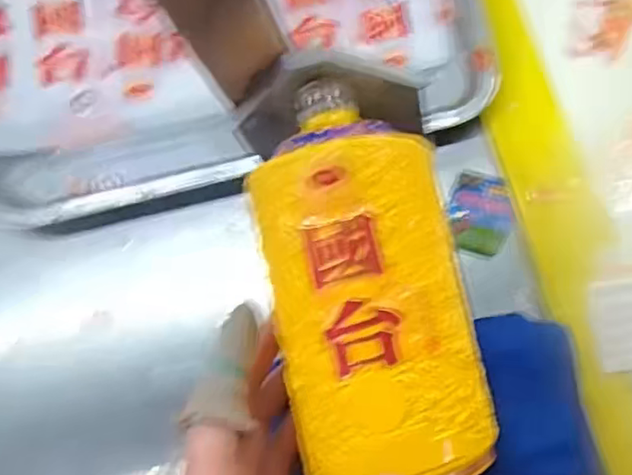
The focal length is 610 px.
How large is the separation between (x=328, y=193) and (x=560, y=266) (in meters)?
0.18

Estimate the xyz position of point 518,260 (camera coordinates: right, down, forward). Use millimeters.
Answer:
(130, 15, 373)

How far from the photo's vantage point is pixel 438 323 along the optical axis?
25.2cm

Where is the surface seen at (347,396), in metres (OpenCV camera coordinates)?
(0.014, 0.064, 0.247)

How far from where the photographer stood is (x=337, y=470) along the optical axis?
0.836 ft

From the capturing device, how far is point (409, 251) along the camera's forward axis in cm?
25.4

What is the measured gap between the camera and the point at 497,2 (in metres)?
0.40

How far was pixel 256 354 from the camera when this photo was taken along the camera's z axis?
29.2cm

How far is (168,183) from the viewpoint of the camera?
1.461ft

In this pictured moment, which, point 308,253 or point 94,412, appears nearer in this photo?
point 308,253

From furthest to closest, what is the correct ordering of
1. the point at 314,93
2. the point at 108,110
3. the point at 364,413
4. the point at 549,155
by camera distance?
the point at 108,110, the point at 549,155, the point at 314,93, the point at 364,413

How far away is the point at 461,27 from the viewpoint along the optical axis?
0.41 meters

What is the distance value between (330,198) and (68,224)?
23.3cm

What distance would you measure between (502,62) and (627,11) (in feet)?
0.33

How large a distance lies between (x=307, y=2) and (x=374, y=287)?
0.884 ft

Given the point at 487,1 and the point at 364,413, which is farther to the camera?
the point at 487,1

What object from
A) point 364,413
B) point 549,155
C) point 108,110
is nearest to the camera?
point 364,413

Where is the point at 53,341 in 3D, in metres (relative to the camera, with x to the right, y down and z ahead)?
(-0.159, 0.067, 0.433)

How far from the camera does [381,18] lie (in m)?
0.43

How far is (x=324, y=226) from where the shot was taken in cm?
25.2

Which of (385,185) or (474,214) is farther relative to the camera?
(474,214)

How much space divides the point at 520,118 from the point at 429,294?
19.0 centimetres

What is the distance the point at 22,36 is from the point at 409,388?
1.257 feet
